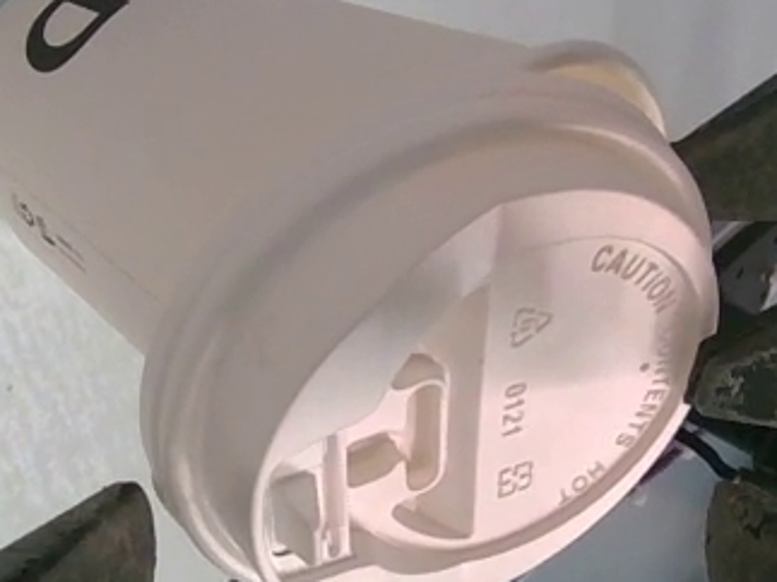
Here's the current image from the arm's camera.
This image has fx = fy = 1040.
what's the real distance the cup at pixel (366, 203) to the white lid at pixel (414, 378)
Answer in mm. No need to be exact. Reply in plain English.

A string stretched from the cup at pixel (366, 203) to the white lid at pixel (414, 378) would measure 26 mm.

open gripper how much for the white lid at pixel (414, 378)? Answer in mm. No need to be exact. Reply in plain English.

Edge to edge, the white lid at pixel (414, 378) spans 82 mm.

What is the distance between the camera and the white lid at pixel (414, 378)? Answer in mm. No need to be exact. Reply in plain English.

Relative to the camera, the white lid at pixel (414, 378) sits at a depth of 135 mm.

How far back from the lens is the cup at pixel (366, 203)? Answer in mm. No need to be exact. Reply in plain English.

The depth at the cup at pixel (366, 203) is 120 mm.

